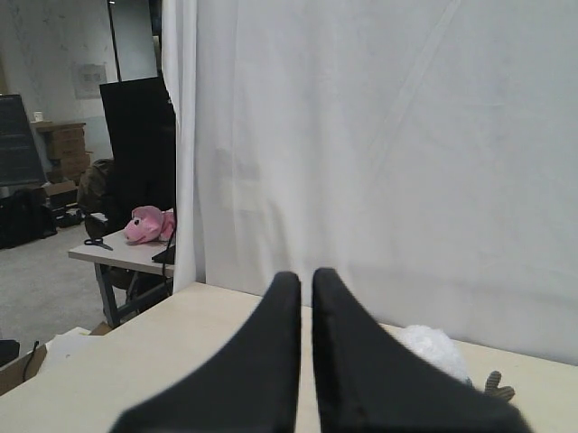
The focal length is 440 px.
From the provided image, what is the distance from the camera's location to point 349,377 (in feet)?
0.217

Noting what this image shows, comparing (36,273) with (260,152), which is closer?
(260,152)

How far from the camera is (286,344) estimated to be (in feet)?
0.259

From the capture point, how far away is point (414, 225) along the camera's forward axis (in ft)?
2.767

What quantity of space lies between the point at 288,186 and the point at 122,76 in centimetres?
459.4

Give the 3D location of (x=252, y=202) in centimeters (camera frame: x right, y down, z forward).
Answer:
(-8.0, 0.9, 100.1)

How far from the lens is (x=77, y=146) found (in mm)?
4537

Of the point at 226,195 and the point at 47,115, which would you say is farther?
the point at 47,115

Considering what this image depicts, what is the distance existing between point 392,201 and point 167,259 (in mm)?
740

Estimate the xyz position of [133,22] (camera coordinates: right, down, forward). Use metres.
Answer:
(-1.693, -1.934, 4.912)

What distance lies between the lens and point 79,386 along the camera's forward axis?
0.787 metres

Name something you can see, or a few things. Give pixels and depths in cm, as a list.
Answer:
- pink plush (145, 225): 154.0 cm

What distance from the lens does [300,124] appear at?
89.8cm

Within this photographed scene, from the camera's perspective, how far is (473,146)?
0.757 m

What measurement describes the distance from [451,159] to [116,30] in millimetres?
4892

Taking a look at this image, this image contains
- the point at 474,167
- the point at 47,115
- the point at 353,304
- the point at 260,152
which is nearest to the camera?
the point at 353,304

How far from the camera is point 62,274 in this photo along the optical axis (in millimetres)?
3294

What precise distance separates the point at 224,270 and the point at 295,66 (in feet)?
1.715
